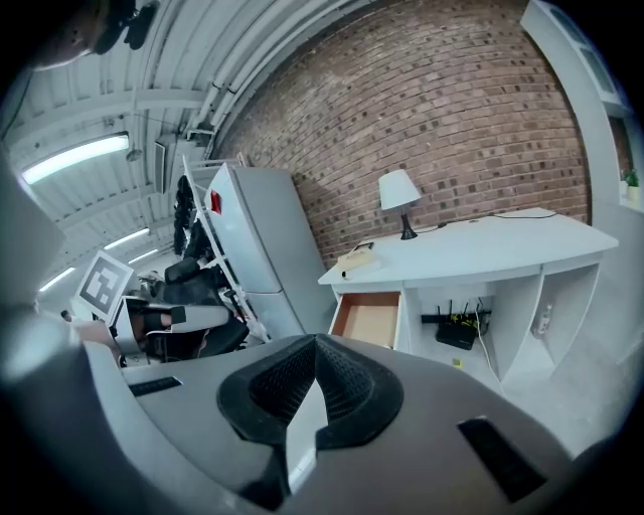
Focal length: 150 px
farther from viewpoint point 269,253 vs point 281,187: point 281,187
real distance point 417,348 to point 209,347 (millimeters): 1447
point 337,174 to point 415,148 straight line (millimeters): 544
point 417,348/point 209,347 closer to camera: point 417,348
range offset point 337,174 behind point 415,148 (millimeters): 328
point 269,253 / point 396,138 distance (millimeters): 1066
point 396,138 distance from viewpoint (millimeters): 720
